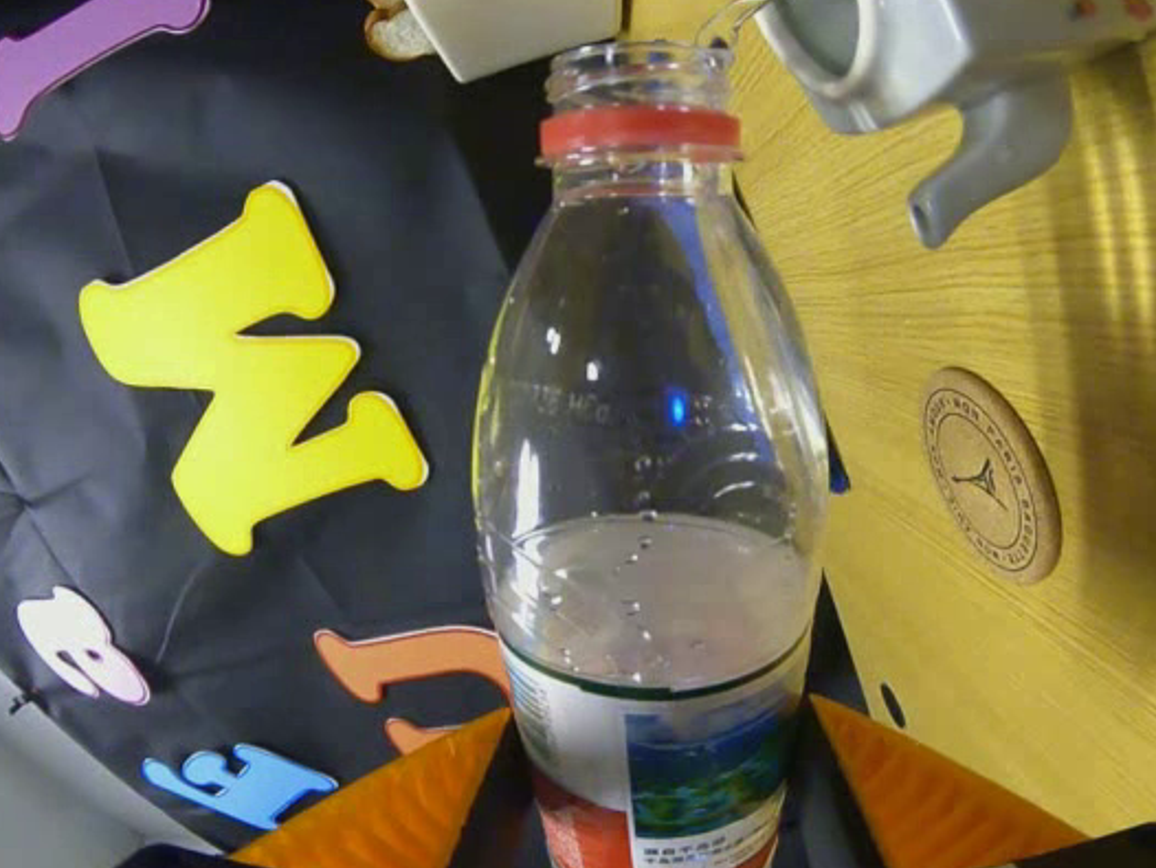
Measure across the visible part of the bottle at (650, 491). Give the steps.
Real size ≈ 5.1 cm
Edge pixels: (475, 491), (825, 491)
Size in pixels = 825 - 475 = 350 px
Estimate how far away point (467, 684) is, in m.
0.74
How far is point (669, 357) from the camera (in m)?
0.09
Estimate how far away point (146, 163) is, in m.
0.52
